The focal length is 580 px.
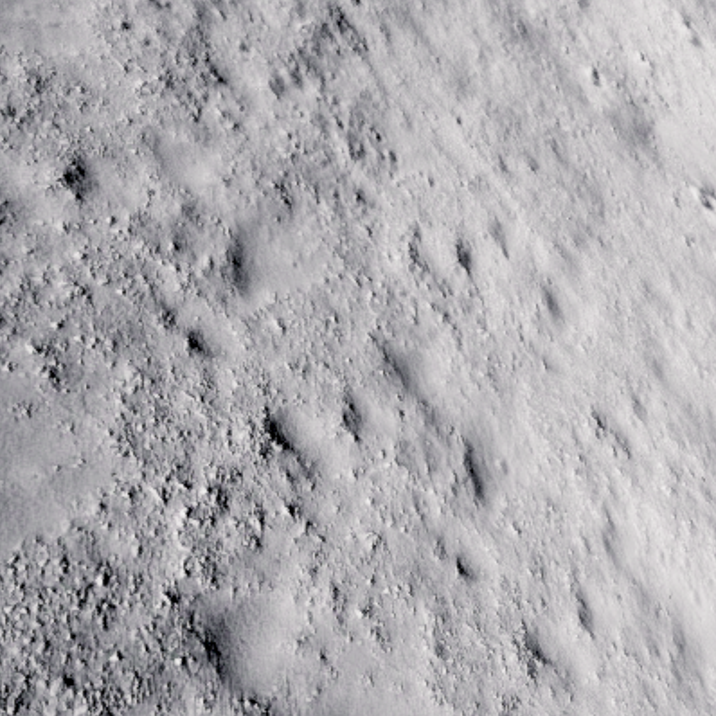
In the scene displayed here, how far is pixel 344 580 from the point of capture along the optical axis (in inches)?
239

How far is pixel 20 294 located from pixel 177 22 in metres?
5.49

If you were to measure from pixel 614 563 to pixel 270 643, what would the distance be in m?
5.34

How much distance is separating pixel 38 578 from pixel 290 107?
25.2ft

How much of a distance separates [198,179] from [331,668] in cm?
606

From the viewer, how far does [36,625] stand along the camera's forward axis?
459 centimetres

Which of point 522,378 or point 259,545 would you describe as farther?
point 522,378

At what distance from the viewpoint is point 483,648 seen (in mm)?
6491

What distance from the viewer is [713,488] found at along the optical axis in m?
9.79

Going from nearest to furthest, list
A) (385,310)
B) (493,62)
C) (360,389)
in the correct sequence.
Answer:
(360,389) → (385,310) → (493,62)

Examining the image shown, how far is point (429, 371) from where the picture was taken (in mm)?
8224

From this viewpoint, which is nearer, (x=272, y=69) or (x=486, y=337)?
(x=486, y=337)

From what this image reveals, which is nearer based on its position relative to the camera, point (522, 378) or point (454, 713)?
point (454, 713)

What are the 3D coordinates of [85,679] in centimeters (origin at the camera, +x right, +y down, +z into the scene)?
(-212, 252, 458)

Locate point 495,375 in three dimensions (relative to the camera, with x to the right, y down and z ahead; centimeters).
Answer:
(217, 28, 884)

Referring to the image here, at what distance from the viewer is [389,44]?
1218cm

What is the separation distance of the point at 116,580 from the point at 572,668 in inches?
217

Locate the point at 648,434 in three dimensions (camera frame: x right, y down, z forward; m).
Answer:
(5.17, 1.37, 9.81)

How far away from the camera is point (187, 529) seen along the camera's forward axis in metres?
5.54

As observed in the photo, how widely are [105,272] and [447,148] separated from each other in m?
7.33

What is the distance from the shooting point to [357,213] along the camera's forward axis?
9.12 metres

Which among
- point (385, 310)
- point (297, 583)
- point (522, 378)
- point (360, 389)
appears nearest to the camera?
point (297, 583)

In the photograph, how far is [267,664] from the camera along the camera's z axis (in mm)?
5289
